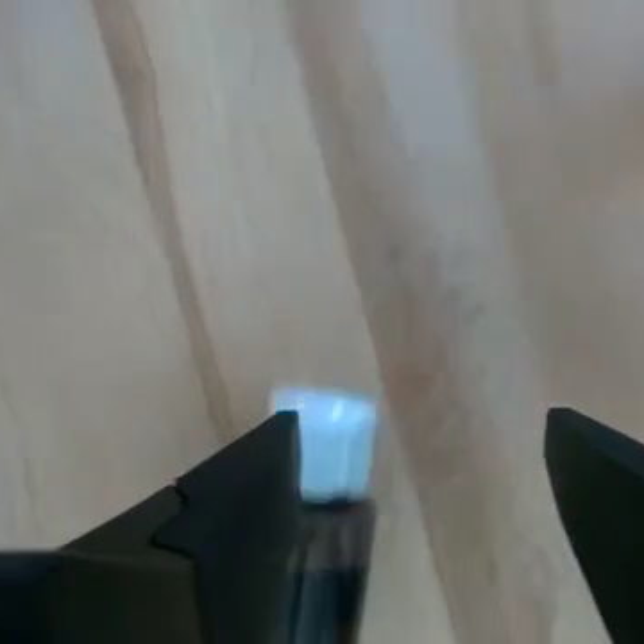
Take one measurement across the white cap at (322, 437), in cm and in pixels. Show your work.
Physical size ~ 3.1 cm
Opposite edges: (322, 389), (322, 503)
Size in pixels = 503 - 389 = 114 px
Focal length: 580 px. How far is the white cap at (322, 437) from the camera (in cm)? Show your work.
Distance from the camera = focal length * physical size / size in pixels = 580 * 3.1 / 114 = 15.8 cm
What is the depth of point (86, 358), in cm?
15.1
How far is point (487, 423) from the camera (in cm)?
17.1
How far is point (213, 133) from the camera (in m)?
0.157
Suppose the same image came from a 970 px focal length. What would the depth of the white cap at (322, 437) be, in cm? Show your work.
Distance from the camera = focal length * physical size / size in pixels = 970 * 3.1 / 114 = 26.4 cm
